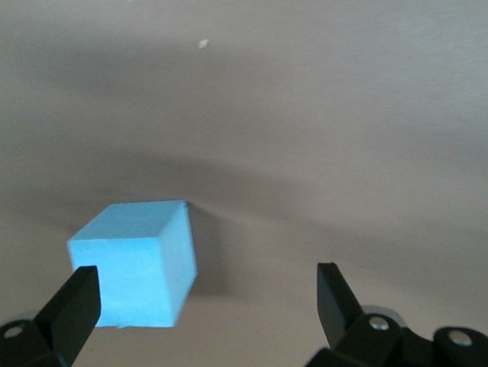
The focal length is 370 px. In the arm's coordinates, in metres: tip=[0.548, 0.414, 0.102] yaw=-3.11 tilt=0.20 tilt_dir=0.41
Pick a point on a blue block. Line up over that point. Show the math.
Blue block: at (136, 259)
Where the gripper would land: (243, 195)
Gap right in the picture ≈ -0.053 m
Gap up in the picture ≈ -0.019 m
Picture right, in the arm's axes = (cos(yaw), sin(yaw)) = (cos(-3.11), sin(-3.11)) = (-1.000, -0.032)
Picture up, in the arm's axes = (-sin(yaw), cos(yaw)) = (0.032, -1.000)
Move = gap right · picture right + gap up · picture up = -0.053 · (-1.000, -0.032) + (-0.019) · (0.032, -1.000) = (0.052, 0.021) m
Target = tip + move = (0.548, 0.414) + (0.052, 0.021) = (0.600, 0.435) m
Distance to move = √(0.052² + 0.021²) = 0.056 m
Lined up before moving (within 0.02 m)? 0.056 ≥ 0.02, so no
